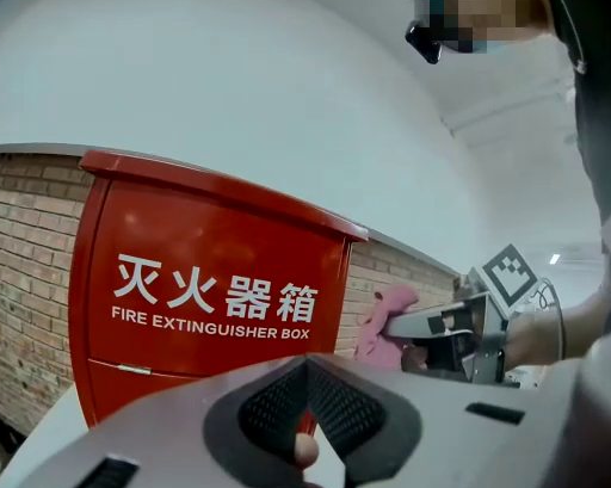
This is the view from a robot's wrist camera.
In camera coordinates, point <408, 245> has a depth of 81.4 cm.
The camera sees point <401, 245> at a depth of 82.3 cm.
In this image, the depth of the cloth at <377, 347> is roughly 19.1 cm.
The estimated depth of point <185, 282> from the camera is 15.5 cm.
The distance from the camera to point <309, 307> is 21.2 cm.
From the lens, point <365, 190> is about 68.1 cm away.
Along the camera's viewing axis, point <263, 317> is 18.6 cm out.
